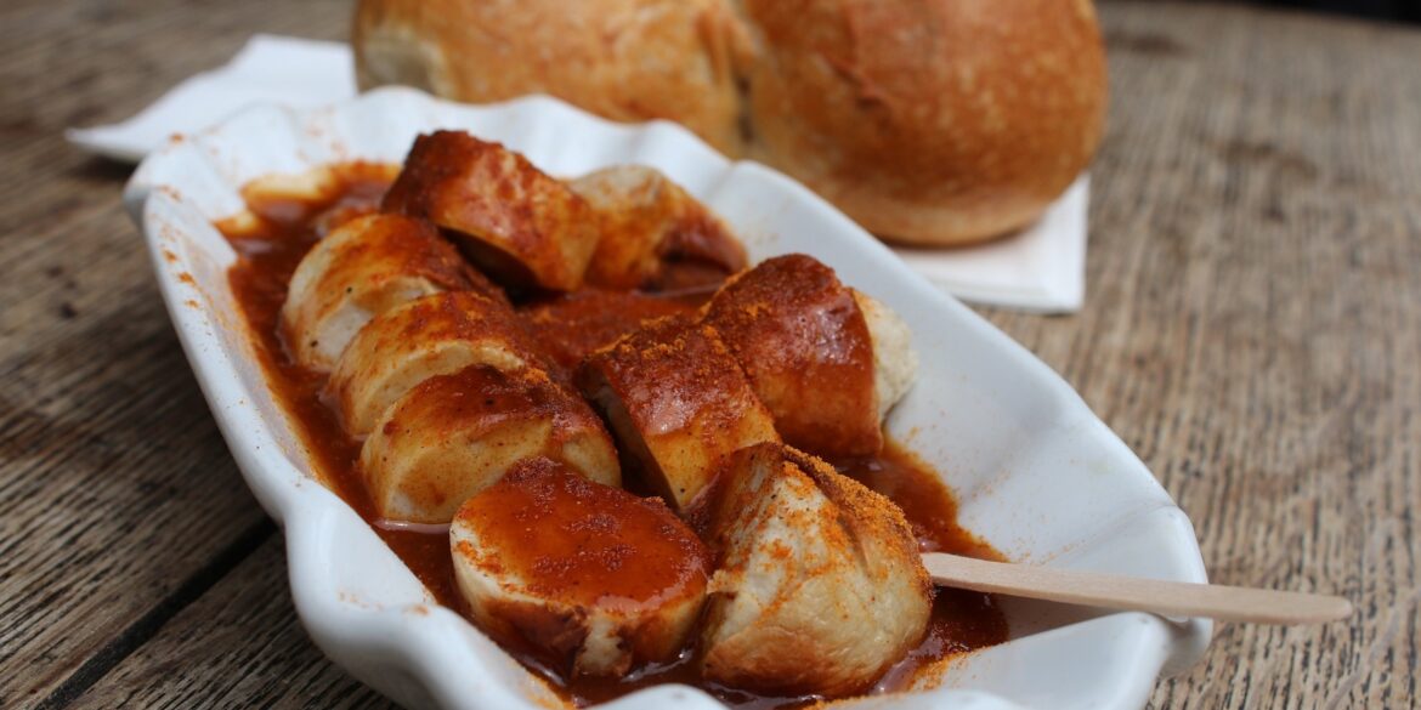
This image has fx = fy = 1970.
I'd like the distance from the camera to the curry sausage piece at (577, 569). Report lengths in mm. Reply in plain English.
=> Its depth is about 206 mm.
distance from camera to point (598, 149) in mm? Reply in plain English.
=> The camera is 307 mm from point (598, 149).
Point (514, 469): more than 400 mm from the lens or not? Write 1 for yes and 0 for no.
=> 0
